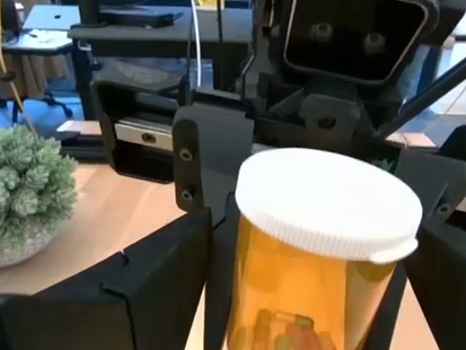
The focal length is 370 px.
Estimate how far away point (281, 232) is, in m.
0.077
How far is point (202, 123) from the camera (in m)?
0.128
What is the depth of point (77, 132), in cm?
65.0
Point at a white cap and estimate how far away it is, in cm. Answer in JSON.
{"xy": [324, 201], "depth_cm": 8.3}
